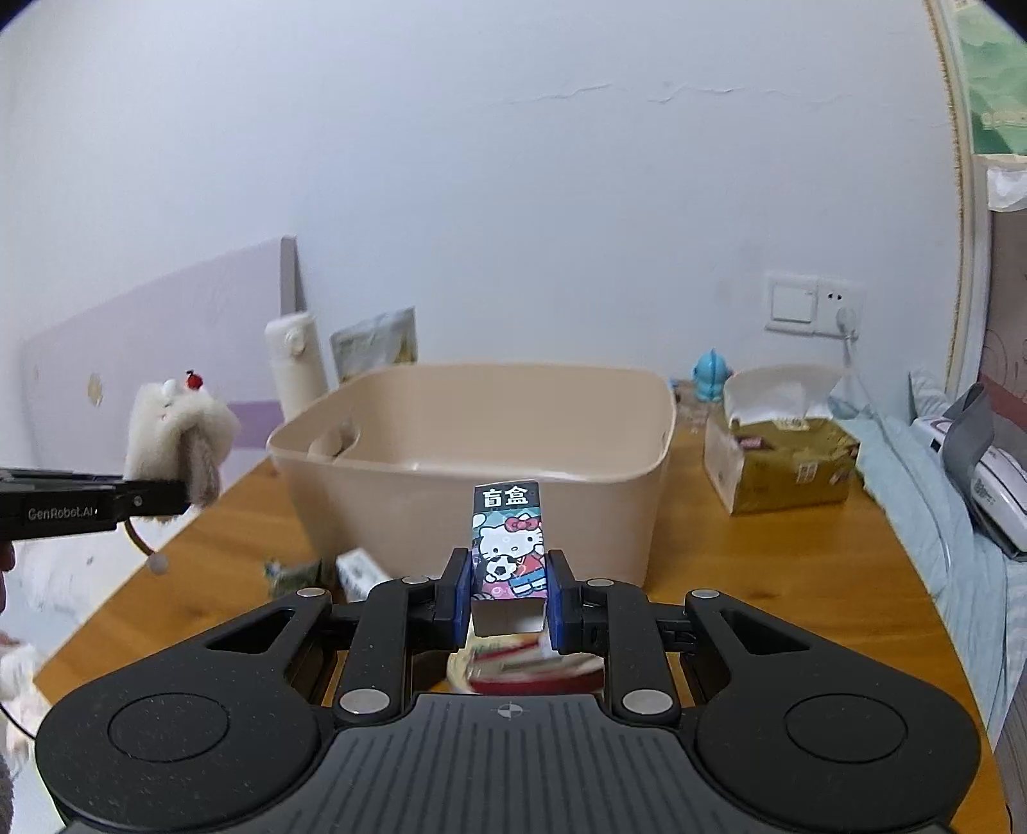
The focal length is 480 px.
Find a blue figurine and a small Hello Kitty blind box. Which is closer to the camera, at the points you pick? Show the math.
Blue figurine: at (711, 372), depth ≈ 61.8 cm
Small Hello Kitty blind box: at (508, 545), depth ≈ 13.2 cm
Depths: 13.2 < 61.8
Closer to the camera: small Hello Kitty blind box
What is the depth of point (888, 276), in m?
0.554
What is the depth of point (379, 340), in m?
0.583
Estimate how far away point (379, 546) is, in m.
0.333
